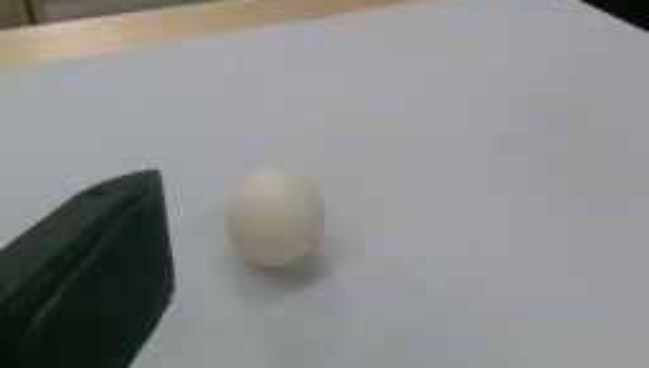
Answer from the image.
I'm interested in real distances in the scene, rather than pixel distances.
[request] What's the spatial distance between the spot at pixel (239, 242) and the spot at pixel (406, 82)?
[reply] roughly 0.193 m
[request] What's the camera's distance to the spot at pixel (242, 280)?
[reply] About 0.230 m.
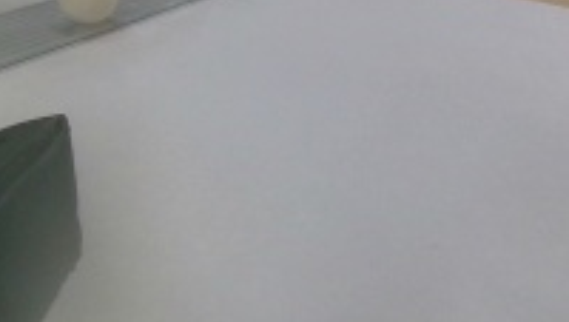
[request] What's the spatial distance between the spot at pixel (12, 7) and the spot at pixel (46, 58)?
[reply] roughly 0.038 m
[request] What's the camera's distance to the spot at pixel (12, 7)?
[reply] About 0.365 m.
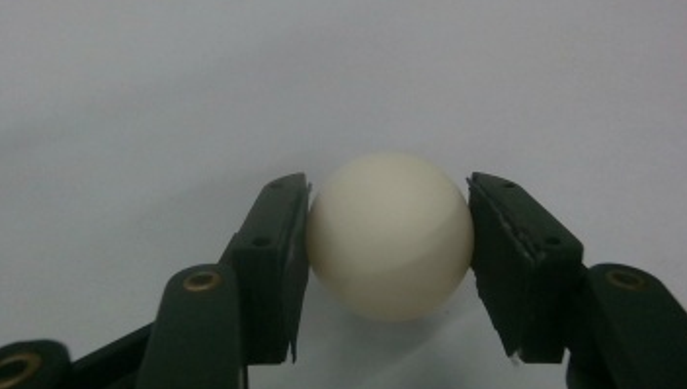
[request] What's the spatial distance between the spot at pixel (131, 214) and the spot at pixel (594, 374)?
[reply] roughly 0.128 m
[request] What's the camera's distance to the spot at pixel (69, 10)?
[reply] About 0.166 m.
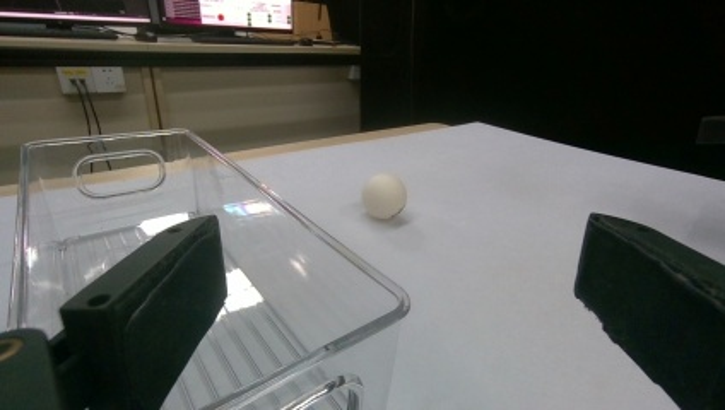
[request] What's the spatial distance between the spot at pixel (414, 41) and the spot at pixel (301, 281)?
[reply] roughly 1.399 m
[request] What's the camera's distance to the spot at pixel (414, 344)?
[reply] About 0.202 m.
